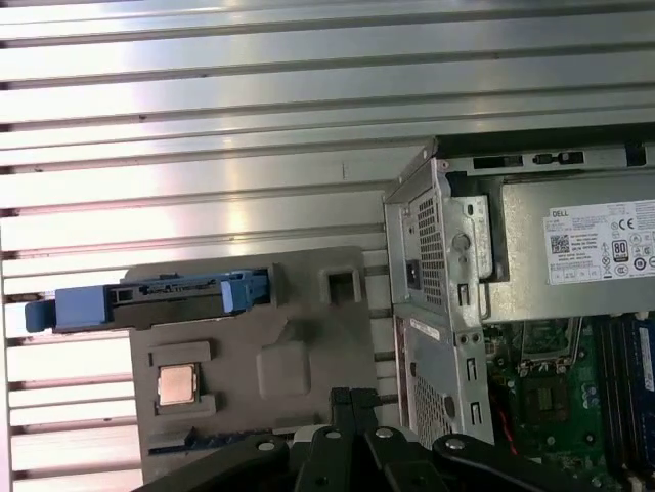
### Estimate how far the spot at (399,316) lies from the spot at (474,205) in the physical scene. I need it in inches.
I get 6.0 in.

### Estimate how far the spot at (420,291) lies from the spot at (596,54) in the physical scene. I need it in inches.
I get 11.9 in.

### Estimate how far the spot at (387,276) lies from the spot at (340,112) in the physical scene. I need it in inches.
I get 6.4 in.

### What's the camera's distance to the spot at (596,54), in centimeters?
Its depth is about 39.5 cm.

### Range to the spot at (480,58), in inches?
15.4 in or so.

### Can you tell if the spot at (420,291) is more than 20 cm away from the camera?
yep

